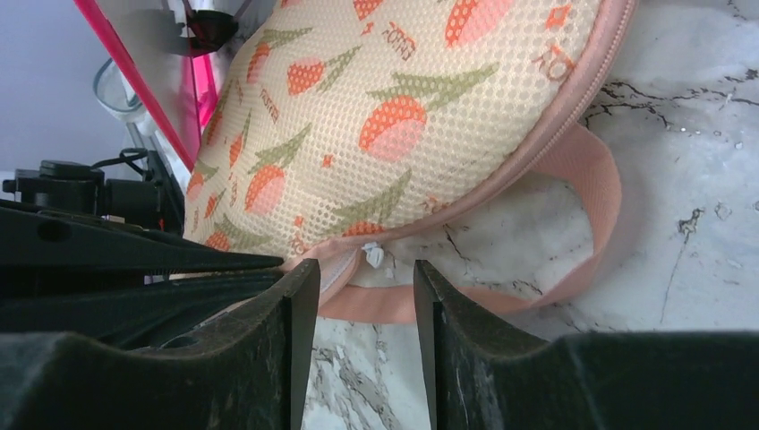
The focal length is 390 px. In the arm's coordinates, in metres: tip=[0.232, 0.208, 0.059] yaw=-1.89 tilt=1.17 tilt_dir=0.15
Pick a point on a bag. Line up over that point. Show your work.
Bag: pixel (399, 103)
Going straight down, the gripper lands at: (442, 262)
Gap right in the picture: about 0.025 m (measured parallel to the ground, though from here the point appears left of the landing spot)
Gap up in the picture: about 0.056 m
Picture right, in the arm's axes = (cos(yaw), sin(yaw)) = (cos(-1.89), sin(-1.89)) = (-0.314, -0.949)
Picture up, in the arm's axes = (-sin(yaw), cos(yaw)) = (0.949, -0.314)
Move = gap right * picture right + gap up * picture up = 0.025 * (-0.314, -0.949) + 0.056 * (0.949, -0.314) = (0.045, -0.041) m
Goal = tip + move = (0.232, 0.208) + (0.045, -0.041) = (0.277, 0.167) m
Length of the move = sqrt(0.045^2 + (-0.041)^2) = 0.061 m
Lined up already (within 0.02 m)? 0.061 >= 0.02, so no
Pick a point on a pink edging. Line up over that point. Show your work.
Pink edging: pixel (122, 60)
Going straight down, the gripper lands at: (442, 262)
Gap right in the picture: about -0.073 m
Gap up in the picture: about 0.086 m
Picture right, in the arm's axes = (cos(yaw), sin(yaw)) = (cos(-1.89), sin(-1.89)) = (-0.314, -0.949)
Picture up, in the arm's axes = (-sin(yaw), cos(yaw)) = (0.949, -0.314)
Move = gap right * picture right + gap up * picture up = -0.073 * (-0.314, -0.949) + 0.086 * (0.949, -0.314) = (0.105, 0.042) m
Goal = tip + move = (0.232, 0.208) + (0.105, 0.042) = (0.337, 0.250) m
Length of the move = sqrt(0.105^2 + 0.042^2) = 0.113 m
Lined up already (within 0.02 m)? 0.113 >= 0.02, so no
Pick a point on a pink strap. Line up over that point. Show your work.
Pink strap: pixel (578, 161)
Going straight down, the gripper lands at: (442, 262)
Gap right in the picture: about 0.065 m
Gap up in the picture: about 0.035 m
Picture right, in the arm's axes = (cos(yaw), sin(yaw)) = (cos(-1.89), sin(-1.89)) = (-0.314, -0.949)
Picture up, in the arm's axes = (-sin(yaw), cos(yaw)) = (0.949, -0.314)
Move = gap right * picture right + gap up * picture up = 0.065 * (-0.314, -0.949) + 0.035 * (0.949, -0.314) = (0.013, -0.073) m
Goal = tip + move = (0.232, 0.208) + (0.013, -0.073) = (0.245, 0.135) m
Length of the move = sqrt(0.013^2 + (-0.073)^2) = 0.074 m
Lined up already (within 0.02 m)? 0.074 >= 0.02, so no
